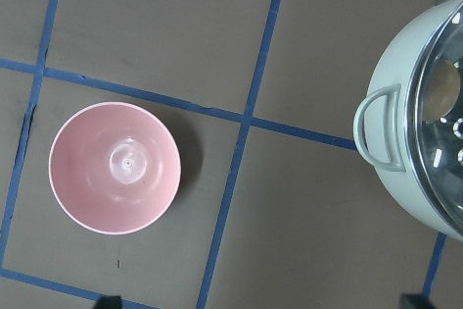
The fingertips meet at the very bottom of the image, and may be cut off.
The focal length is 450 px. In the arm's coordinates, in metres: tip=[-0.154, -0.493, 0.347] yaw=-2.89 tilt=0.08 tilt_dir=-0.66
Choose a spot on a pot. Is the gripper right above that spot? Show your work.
Pot: at (442, 124)
Going straight down, the gripper lands at: (249, 180)
Offset right in the picture: about 0.190 m
Offset up in the picture: about 0.062 m
Picture right, in the arm's axes = (cos(yaw), sin(yaw)) = (cos(-2.89), sin(-2.89)) = (-0.969, -0.249)
Picture up, in the arm's axes = (-sin(yaw), cos(yaw)) = (0.249, -0.969)
Move = offset right * picture right + offset up * picture up = 0.190 * (-0.969, -0.249) + 0.062 * (0.249, -0.969) = (-0.169, -0.107) m
Goal = tip + move = (-0.154, -0.493) + (-0.169, -0.107) = (-0.323, -0.600) m
Distance to move = sqrt((-0.169)^2 + (-0.107)^2) = 0.200 m
Lined up (within 0.02 m)? 0.200 >= 0.02, so no
